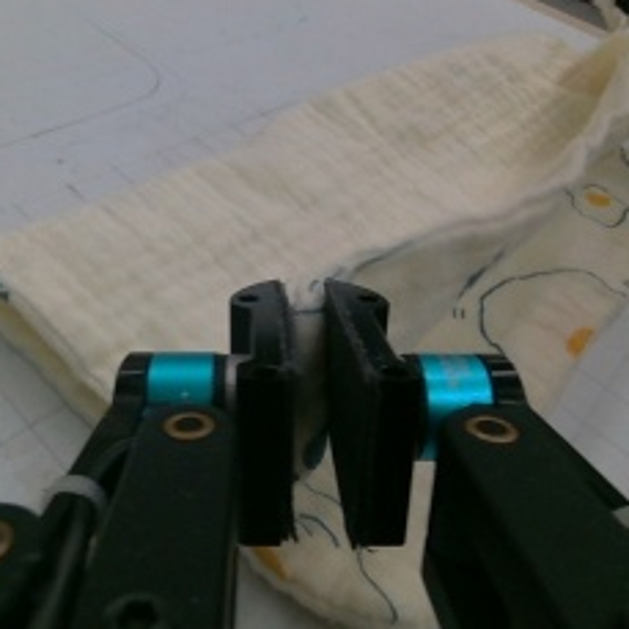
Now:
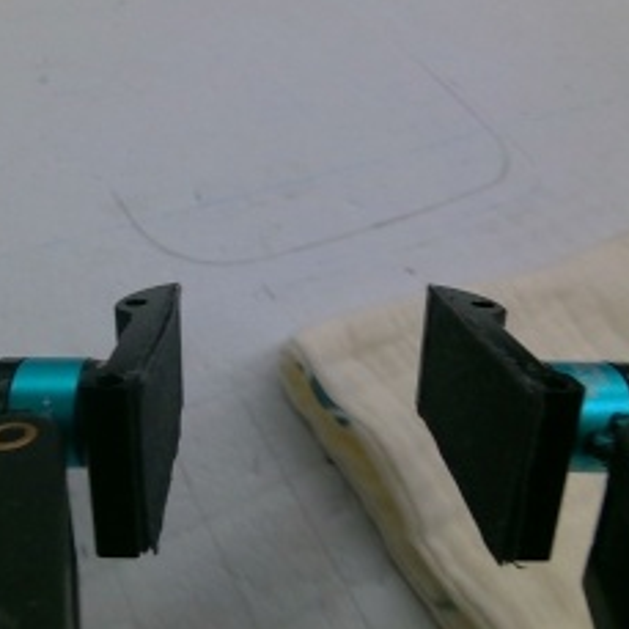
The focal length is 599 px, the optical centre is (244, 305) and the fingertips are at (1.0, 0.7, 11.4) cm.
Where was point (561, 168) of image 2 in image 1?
[207, 83]
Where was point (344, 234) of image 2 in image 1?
[4, 144]
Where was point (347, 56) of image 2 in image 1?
[20, 21]
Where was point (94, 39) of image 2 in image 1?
out of view
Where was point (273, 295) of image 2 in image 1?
out of view
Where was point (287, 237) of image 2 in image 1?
out of view
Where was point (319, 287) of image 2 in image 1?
out of view
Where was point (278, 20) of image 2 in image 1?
out of view
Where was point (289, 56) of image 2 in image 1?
out of view
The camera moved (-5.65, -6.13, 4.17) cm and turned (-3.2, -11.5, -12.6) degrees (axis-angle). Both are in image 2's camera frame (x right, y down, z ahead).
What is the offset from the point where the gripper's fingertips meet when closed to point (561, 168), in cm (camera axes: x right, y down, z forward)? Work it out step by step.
Match in image 1: (207, 83)
Lens distortion: small
Without the rotation = (207, 83) rotated by (3.2, 11.5, 12.6) degrees = (383, 51)
Disparity in x = 383 - 561 = -178 px
Pixels from centre = 383 - 244 = 139 px
Depth = (focal length × move right - pixels from centre × move ahead) / disparity = (599 × (-5.65) - 139 × 4.17) / (-178) = (-3384.35 - 579.63) / (-178) = -3963.98 / (-178) = 22.3 cm
Right of the camera ≈ 12.0 cm
Down from the camera ≈ -5.1 cm
From the fingertips = (right, down, depth) - fingertips = (12.0, -5.1, 22.3) - (1.0, 0.7, 11.4) = (11.0, -5.8, 10.9) cm
Between the fingers? no
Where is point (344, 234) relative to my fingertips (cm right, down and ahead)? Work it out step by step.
Match in image 1: (4, 144)
Lens distortion: small
Without the rotation = (4, 144) rotated by (3.2, 11.5, 12.6) degrees = (173, 83)
Disparity in x = 173 - 344 = -171 px
Pixels from centre = 173 - 244 = -71 px
Depth = (focal length × move right - pixels from centre × move ahead) / disparity = (599 × (-5.65) - (-71) × 4.17) / (-171) = (-3384.35 - (-296.07)) / (-171) = -3088.28 / (-171) = 18.1 cm
Right of the camera = (x - centre x) × depth / focal length = (344 - 244) × 18.1 / 599 = 3.0 cm
Down from the camera = (y - centre y) × depth / focal length = (234 - 305) × 18.1 / 599 = -2.1 cm
From the fingertips = (right, down, depth) - fingertips = (3.0, -2.1, 18.1) - (1.0, 0.7, 11.4) = (2.0, -2.8, 6.7) cm
Between the fingers? no
